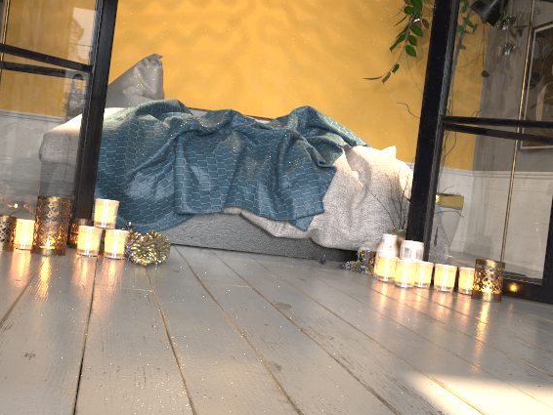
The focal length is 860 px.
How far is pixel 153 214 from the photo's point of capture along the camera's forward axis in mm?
3712

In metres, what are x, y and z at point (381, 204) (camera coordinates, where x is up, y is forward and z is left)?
(0.01, 3.85, -0.46)

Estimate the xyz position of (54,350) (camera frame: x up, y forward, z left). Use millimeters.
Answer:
(-237, 1435, 370)

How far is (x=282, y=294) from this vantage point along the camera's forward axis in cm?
256

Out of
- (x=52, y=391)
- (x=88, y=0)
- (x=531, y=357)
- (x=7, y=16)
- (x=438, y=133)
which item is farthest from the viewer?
(x=438, y=133)

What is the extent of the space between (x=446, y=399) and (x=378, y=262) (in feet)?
6.17

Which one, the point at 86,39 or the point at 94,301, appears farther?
the point at 86,39

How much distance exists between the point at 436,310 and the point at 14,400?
1.75 m

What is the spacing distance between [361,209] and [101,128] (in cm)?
124

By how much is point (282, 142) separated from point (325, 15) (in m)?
2.46

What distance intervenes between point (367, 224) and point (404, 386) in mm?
2301

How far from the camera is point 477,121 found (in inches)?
132

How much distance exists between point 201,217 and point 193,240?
0.36 ft

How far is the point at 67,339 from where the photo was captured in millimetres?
1533

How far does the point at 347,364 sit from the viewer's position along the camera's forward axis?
1635 mm

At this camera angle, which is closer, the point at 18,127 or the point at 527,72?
the point at 18,127

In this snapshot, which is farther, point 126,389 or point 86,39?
point 86,39

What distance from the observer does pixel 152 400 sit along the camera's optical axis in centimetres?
120

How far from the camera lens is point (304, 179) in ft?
12.4

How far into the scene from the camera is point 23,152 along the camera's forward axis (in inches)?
117

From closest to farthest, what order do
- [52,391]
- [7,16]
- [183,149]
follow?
[52,391] → [7,16] → [183,149]

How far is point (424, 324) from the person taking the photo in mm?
2304

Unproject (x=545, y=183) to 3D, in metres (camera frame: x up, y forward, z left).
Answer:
(0.09, 3.21, -0.99)
